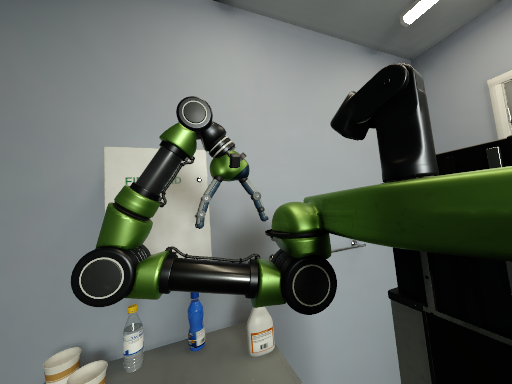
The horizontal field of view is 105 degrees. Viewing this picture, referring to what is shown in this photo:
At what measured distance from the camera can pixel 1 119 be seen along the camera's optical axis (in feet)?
2.362

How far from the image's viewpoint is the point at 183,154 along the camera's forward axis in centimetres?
40.6

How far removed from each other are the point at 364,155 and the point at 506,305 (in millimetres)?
1249

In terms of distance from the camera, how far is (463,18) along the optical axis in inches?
51.13

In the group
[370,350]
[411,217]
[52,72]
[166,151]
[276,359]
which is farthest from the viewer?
[370,350]

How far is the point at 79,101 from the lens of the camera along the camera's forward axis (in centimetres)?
81.0

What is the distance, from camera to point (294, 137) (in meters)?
1.167

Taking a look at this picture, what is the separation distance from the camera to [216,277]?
1.248 ft

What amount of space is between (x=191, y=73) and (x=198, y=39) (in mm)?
201

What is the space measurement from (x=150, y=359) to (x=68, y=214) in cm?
64.5

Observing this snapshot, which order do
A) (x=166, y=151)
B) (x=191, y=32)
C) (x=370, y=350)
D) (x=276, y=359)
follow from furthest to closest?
(x=370, y=350)
(x=191, y=32)
(x=276, y=359)
(x=166, y=151)

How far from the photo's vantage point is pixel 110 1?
0.890 metres

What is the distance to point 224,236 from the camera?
0.962 meters

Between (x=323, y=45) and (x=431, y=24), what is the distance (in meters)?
0.749

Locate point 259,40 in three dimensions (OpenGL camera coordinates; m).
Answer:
(0.021, 0.894, -1.150)

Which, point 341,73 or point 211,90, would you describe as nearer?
point 211,90

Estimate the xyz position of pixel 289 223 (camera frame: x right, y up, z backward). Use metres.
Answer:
(0.068, -0.064, -0.397)

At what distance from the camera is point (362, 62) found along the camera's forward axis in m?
1.447

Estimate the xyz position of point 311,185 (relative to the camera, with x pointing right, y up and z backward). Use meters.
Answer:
(0.335, 0.039, -1.174)

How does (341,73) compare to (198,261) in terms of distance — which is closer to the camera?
(198,261)

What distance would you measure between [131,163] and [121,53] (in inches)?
22.36

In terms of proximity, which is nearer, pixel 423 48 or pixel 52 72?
pixel 52 72

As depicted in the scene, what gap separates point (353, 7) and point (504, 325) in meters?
1.595
